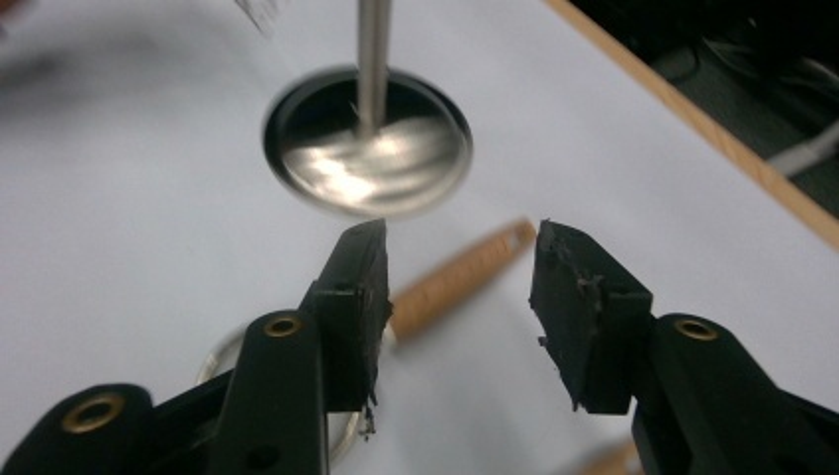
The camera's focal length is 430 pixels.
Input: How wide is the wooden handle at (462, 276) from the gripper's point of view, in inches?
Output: 0.8
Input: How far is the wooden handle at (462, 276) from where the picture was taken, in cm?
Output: 23.2
